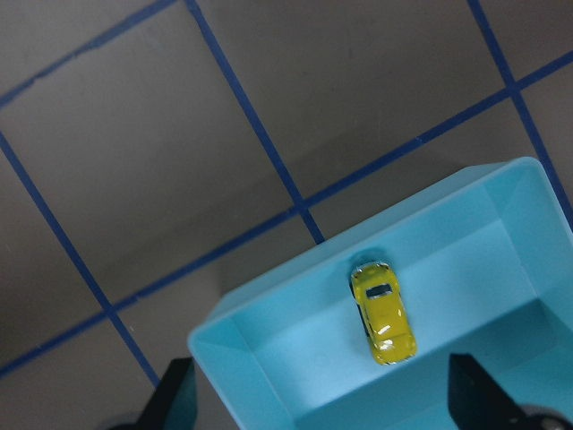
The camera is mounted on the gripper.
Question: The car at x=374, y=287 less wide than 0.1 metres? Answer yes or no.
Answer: yes

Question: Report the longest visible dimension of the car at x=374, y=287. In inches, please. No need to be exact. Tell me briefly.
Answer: The estimated length of the car at x=374, y=287 is 4 inches.

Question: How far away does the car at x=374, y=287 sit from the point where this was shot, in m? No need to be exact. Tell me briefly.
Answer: In camera coordinates, the car at x=374, y=287 has a depth of 0.41 metres.

